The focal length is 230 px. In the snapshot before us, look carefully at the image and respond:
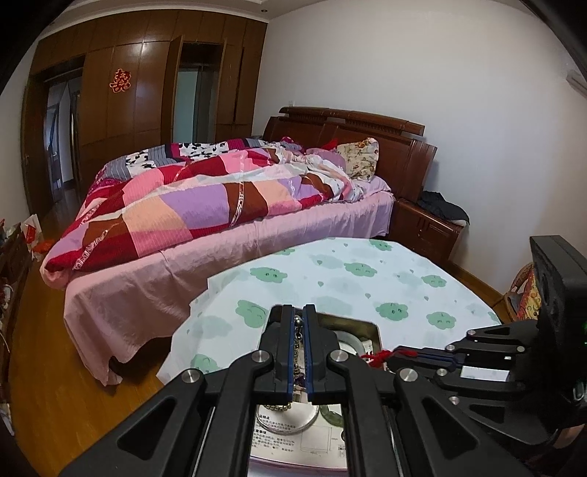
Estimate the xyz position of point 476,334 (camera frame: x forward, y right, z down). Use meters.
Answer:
(0.128, 0.144, 0.065)

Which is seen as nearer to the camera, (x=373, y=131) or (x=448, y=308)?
(x=448, y=308)

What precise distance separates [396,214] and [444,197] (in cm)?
48.7

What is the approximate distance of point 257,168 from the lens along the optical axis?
1.140 m

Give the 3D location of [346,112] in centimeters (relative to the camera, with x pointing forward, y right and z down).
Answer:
(177.7, 46.9, -130.6)

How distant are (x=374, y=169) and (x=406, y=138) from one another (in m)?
0.394

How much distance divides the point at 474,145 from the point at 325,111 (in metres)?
1.436

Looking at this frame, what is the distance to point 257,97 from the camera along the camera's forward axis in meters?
2.816

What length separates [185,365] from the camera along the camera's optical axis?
252 mm

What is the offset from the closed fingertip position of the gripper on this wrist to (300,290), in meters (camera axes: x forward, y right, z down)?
(0.252, 0.008, 0.029)

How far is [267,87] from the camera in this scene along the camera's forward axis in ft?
8.534

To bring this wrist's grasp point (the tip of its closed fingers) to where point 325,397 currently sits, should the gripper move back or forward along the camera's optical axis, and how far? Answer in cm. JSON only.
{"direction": "back", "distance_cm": 6.3}

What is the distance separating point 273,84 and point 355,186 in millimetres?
2362

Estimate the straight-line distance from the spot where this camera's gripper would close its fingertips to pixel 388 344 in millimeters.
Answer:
244

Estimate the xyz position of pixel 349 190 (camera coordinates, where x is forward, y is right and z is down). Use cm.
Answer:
(124.9, 31.2, -36.3)

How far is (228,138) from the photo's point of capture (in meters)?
2.894

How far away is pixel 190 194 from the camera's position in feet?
2.463

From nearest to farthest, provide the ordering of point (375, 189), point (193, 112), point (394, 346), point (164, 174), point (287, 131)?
point (394, 346)
point (164, 174)
point (375, 189)
point (287, 131)
point (193, 112)

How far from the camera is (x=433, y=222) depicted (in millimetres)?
1289

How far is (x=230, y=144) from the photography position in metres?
1.901

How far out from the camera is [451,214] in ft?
4.219

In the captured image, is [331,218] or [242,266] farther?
[331,218]

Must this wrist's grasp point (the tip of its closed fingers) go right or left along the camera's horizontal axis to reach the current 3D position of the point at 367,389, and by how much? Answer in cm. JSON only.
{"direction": "right", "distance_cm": 2.3}

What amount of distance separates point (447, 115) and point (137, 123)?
3.281m

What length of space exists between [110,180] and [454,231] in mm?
2178

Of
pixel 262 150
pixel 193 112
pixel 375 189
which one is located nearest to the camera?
pixel 262 150

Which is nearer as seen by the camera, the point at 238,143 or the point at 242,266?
the point at 242,266
